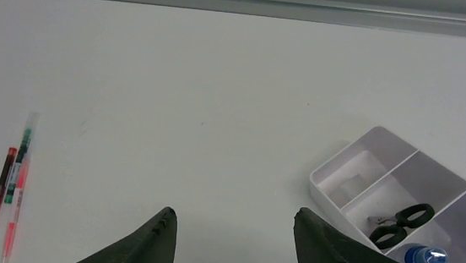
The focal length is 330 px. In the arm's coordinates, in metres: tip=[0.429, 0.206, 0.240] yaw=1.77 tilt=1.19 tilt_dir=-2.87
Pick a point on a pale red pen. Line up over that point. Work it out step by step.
Pale red pen: at (20, 186)
Going straight down, the gripper lands at: (275, 256)
Gap right in the image ≈ -0.352 m
Gap up in the image ≈ 0.100 m
Image right, in the arm's axes = (cos(yaw), sin(yaw)) = (cos(1.77), sin(1.77)) = (-0.198, 0.980)
Image up, in the arm's axes = (-sin(yaw), cos(yaw)) = (-0.980, -0.198)
Move = gap right × image right + gap up × image up = -0.352 × (-0.198, 0.980) + 0.100 × (-0.980, -0.198) = (-0.028, -0.365) m
New position = tip + move = (0.429, 0.206) + (-0.028, -0.365) = (0.401, -0.159) m
Distance to move = √((-0.028)² + (-0.365)²) = 0.366 m
Lined up before moving (within 0.02 m)? 0.366 ≥ 0.02, so no
